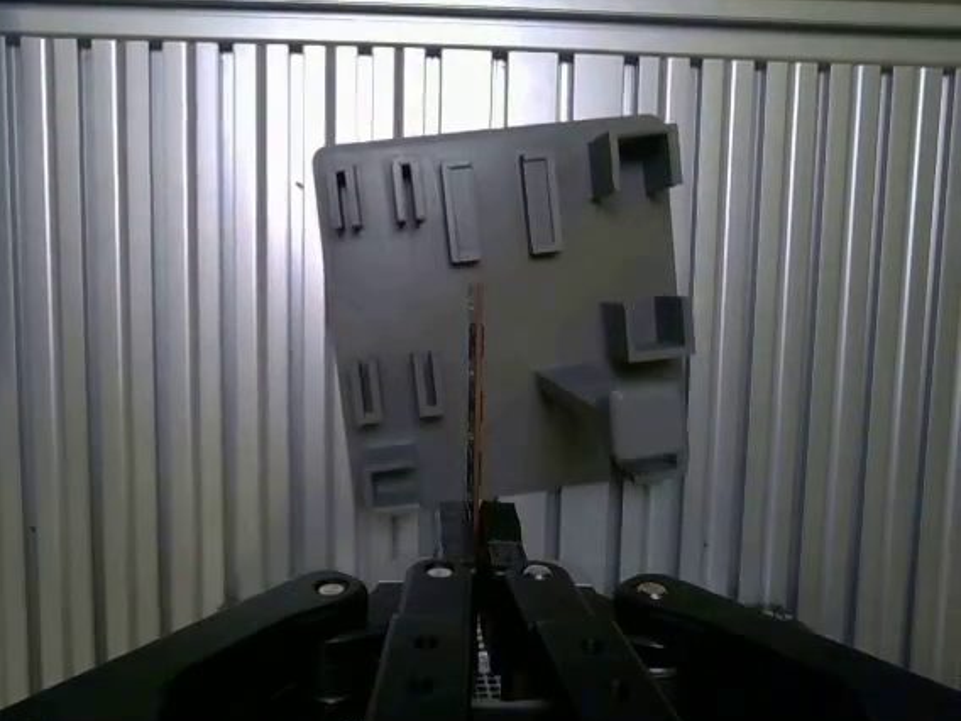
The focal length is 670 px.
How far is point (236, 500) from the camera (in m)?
0.40
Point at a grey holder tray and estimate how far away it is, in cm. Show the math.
Location: (545, 214)
Edge pixels: (492, 131), (529, 490)
Size in the image = sqrt((529 - 492)^2 + (490 - 131)^2) = 361 px
Physical size ≈ 21.4 cm
Distance from the camera = focal length * physical size / size in the image = 670 * 21.4 / 361 = 39.7 cm
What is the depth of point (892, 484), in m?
0.42
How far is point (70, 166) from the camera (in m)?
0.38
